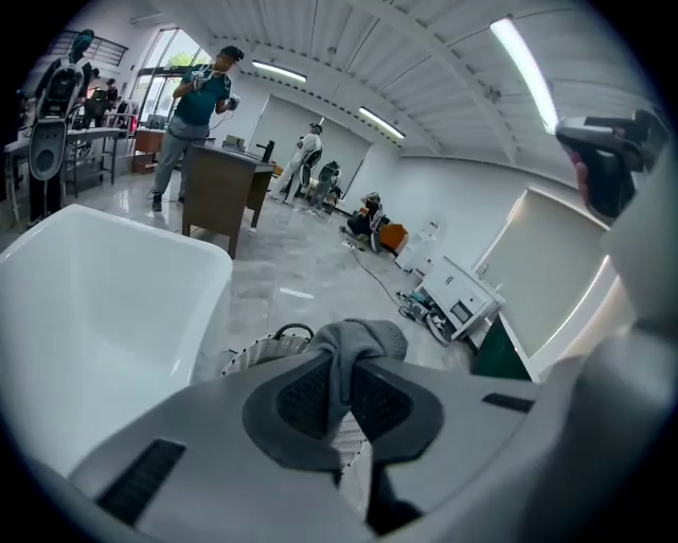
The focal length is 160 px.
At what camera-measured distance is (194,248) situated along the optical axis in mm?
343

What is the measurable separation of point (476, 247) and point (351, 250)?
215.2cm

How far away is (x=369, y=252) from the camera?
3.038 m

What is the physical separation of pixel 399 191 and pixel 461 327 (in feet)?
13.209

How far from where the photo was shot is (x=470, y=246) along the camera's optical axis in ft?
7.418

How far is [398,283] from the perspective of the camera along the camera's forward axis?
2.442m

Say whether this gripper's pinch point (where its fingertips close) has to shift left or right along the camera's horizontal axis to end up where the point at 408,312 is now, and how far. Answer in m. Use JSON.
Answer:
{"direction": "right", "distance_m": 0.845}

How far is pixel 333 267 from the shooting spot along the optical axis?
1884 mm

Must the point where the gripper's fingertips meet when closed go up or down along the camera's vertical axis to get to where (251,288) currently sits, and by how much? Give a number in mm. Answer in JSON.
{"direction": "down", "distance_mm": 73}

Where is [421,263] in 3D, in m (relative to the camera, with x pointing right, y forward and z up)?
(1.663, 2.943, 0.154)

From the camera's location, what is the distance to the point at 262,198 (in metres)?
1.587

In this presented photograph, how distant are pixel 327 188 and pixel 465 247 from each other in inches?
134.99

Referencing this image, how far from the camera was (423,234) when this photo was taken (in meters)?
2.969

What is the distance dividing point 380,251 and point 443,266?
1.502 m

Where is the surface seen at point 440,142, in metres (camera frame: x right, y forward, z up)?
(2.423, 2.759, 3.022)

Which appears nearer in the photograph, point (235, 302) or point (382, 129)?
point (235, 302)

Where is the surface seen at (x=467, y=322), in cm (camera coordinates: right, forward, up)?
(162.4, 161.3, -64.1)

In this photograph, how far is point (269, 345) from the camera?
1.466 ft

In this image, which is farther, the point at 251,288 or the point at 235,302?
the point at 251,288

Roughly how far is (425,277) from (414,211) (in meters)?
2.045

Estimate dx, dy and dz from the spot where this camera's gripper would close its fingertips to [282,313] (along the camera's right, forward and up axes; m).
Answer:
(-0.374, 0.917, -0.230)

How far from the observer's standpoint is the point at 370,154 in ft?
14.530

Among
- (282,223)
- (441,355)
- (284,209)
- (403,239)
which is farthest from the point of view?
(403,239)

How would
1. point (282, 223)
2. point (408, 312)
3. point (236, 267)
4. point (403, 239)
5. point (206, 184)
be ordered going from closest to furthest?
1. point (206, 184)
2. point (236, 267)
3. point (408, 312)
4. point (282, 223)
5. point (403, 239)

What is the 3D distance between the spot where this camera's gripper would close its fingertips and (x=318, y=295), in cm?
126.6

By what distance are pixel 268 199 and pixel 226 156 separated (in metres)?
2.483

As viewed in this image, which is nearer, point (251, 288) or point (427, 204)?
point (251, 288)
